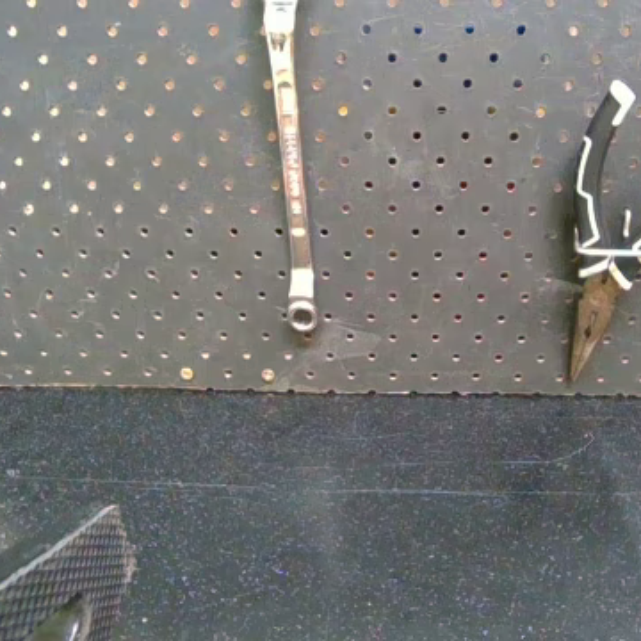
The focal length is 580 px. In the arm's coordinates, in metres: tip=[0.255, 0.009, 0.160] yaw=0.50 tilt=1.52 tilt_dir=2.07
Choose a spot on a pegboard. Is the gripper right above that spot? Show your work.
Pegboard: at (47, 212)
Spot straight below the gripper: below the image
Gap right in the image: about -0.211 m
Gap up in the image: about 0.235 m
Image right, in the arm's axes = (cos(yaw), sin(yaw)) = (cos(0.50), sin(0.50)) = (0.878, 0.479)
Image up, in the arm's axes = (-sin(yaw), cos(yaw)) = (-0.479, 0.878)
Move = gap right * image right + gap up * image up = -0.211 * (0.878, 0.479) + 0.235 * (-0.479, 0.878) = (-0.298, 0.105) m
Goal = tip + move = (0.255, 0.009) + (-0.298, 0.105) = (-0.043, 0.114) m
Distance to move = sqrt((-0.298)^2 + 0.105^2) = 0.316 m
Lined up (within 0.02 m)? 0.316 >= 0.02, so no
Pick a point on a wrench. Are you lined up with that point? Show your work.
Wrench: at (294, 161)
Spot straight below the gripper: below the image
Gap right in the image: about -0.066 m
Gap up in the image: about 0.234 m
Image right, in the arm's axes = (cos(yaw), sin(yaw)) = (cos(0.50), sin(0.50)) = (0.878, 0.479)
Image up, in the arm's axes = (-sin(yaw), cos(yaw)) = (-0.479, 0.878)
Move = gap right * image right + gap up * image up = -0.066 * (0.878, 0.479) + 0.234 * (-0.479, 0.878) = (-0.170, 0.174) m
Goal = tip + move = (0.255, 0.009) + (-0.170, 0.174) = (0.085, 0.183) m
Distance to move = sqrt((-0.170)^2 + 0.174^2) = 0.243 m
Lined up (within 0.02 m)? 0.243 >= 0.02, so no
